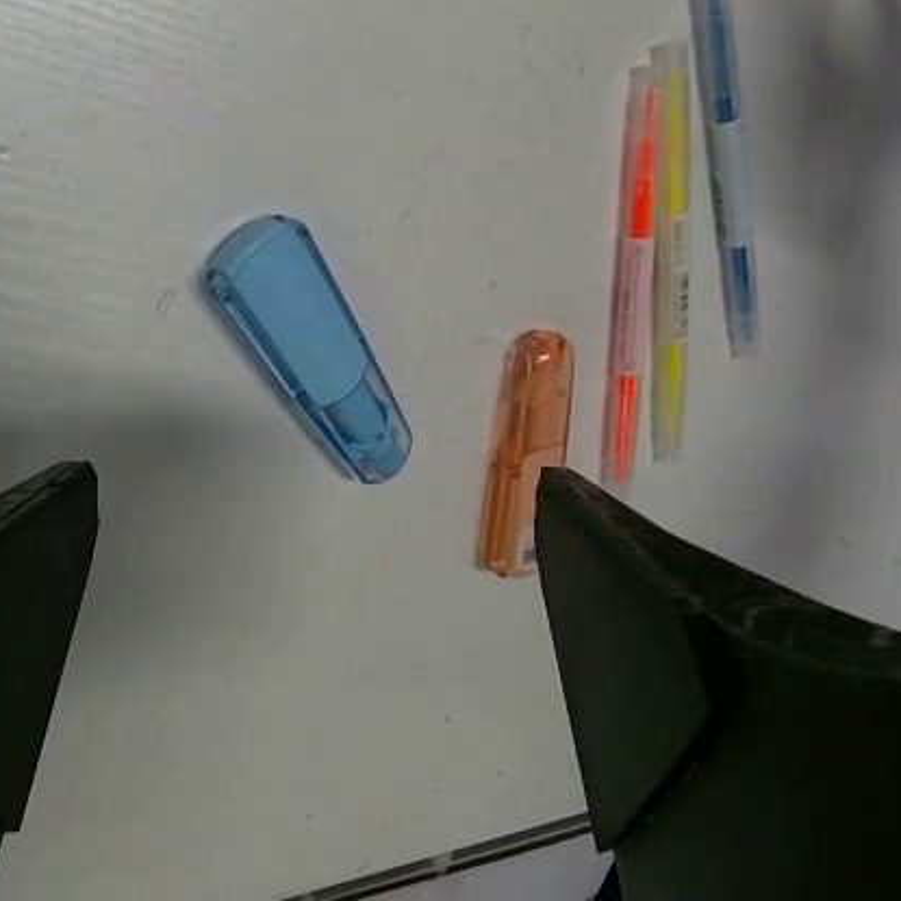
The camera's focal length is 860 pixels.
The width of the stubby blue marker is 0.03 m.
